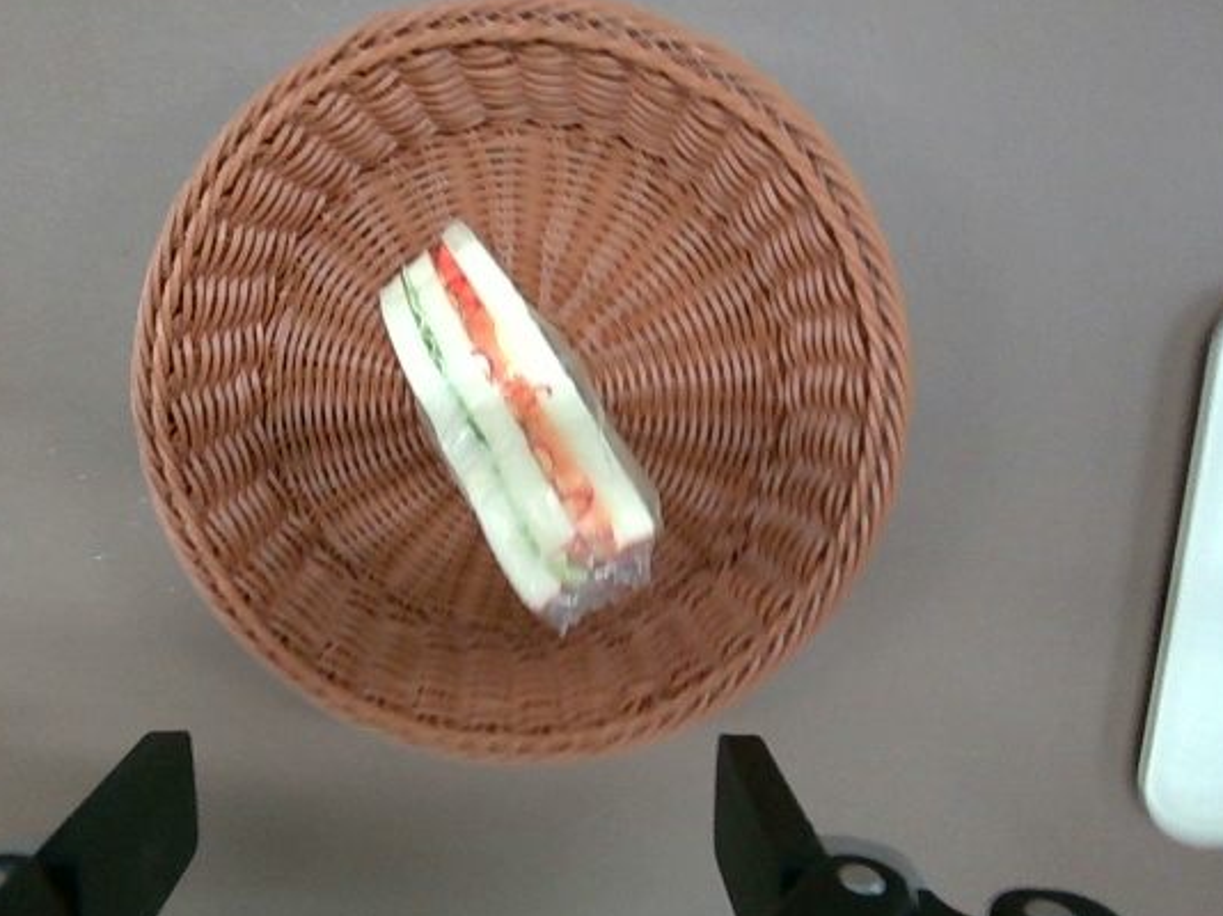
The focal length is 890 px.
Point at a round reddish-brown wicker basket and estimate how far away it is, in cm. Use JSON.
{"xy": [248, 360], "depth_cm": 36.9}
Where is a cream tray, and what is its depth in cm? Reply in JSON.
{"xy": [1205, 614], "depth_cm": 40.3}
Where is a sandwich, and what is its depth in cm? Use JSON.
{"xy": [518, 443], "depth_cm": 28.7}
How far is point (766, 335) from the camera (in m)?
0.367
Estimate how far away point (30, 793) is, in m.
0.437
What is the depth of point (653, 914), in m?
0.447
